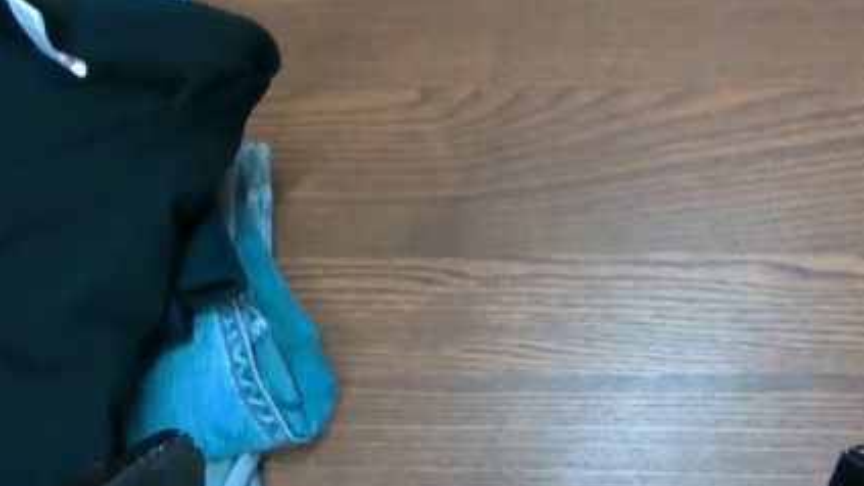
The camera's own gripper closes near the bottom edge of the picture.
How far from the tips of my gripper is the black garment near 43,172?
26.4 cm
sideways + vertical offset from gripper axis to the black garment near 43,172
left: 19.3 cm / down: 2.2 cm
